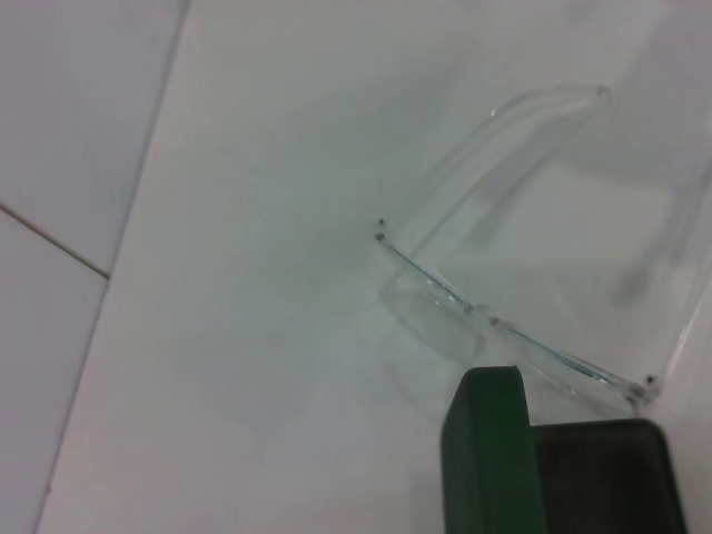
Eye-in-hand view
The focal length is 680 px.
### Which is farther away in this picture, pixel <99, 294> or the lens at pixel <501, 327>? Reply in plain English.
Ranking pixel <99, 294> and the lens at pixel <501, 327> by depth, the farther comes out as pixel <99, 294>.

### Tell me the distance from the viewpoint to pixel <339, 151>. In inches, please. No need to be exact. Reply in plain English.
From the lens, pixel <339, 151> is about 17 in away.

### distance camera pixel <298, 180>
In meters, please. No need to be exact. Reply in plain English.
The camera sees pixel <298, 180> at a depth of 0.43 m.

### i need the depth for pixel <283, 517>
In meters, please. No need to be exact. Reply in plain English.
From where the picture was taken, pixel <283, 517> is about 0.32 m away.

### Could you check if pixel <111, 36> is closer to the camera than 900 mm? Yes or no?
Yes

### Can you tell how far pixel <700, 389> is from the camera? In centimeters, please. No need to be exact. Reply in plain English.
Pixel <700, 389> sits 26 cm from the camera.

